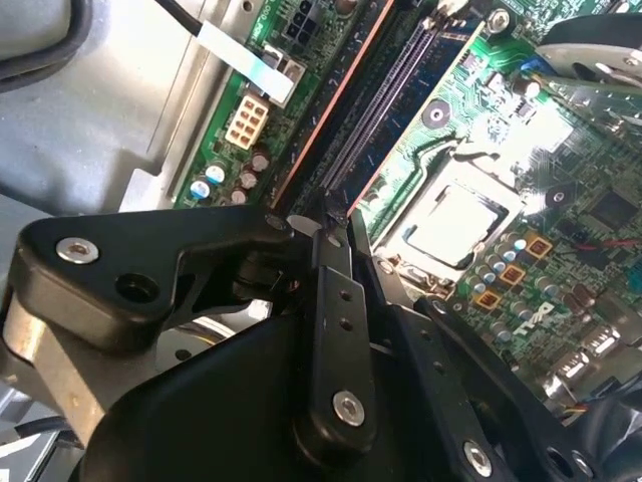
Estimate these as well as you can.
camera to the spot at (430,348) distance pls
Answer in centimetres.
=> 8.8
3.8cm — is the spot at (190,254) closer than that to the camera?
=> no
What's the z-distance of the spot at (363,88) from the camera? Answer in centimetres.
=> 15.5
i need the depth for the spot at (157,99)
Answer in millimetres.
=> 174
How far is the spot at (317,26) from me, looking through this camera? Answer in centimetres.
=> 14.5
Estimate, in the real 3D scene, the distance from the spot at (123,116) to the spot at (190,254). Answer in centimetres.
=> 12.4
